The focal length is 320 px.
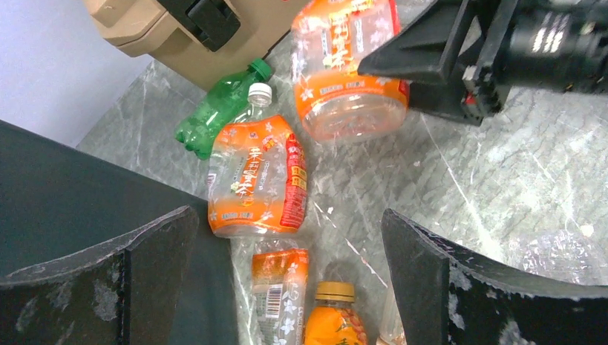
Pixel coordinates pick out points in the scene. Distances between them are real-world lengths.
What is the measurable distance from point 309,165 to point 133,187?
204mm

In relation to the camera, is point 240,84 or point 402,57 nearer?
point 402,57

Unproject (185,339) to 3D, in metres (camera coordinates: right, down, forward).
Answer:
(-0.113, 0.160, 0.302)

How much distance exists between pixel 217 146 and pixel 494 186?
320mm

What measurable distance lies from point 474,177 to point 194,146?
34.1 centimetres

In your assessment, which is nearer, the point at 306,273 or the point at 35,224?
the point at 35,224

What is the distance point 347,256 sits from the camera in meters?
0.362

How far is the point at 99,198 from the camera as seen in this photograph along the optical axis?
25.2cm

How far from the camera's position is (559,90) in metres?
0.222

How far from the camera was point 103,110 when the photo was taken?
604 mm

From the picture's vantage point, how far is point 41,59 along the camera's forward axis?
49.3 cm

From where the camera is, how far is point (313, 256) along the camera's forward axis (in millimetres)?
377

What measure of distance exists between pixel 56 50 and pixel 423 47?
1.814ft

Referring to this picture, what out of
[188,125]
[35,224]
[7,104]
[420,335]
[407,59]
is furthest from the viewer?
[7,104]

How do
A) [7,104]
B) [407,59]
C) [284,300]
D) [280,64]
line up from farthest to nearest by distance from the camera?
[7,104] > [280,64] > [284,300] > [407,59]

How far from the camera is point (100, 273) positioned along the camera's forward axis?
3.06 inches

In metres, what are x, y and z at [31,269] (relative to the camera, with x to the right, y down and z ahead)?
(-0.067, 0.024, 0.077)

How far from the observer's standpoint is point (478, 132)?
344mm

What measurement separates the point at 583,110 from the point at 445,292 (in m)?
0.340

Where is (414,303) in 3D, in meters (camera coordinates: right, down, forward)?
(0.037, 0.044, 0.106)

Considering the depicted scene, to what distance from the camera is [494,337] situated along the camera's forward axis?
0.210ft

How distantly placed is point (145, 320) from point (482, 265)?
102mm

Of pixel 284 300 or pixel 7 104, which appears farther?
pixel 7 104
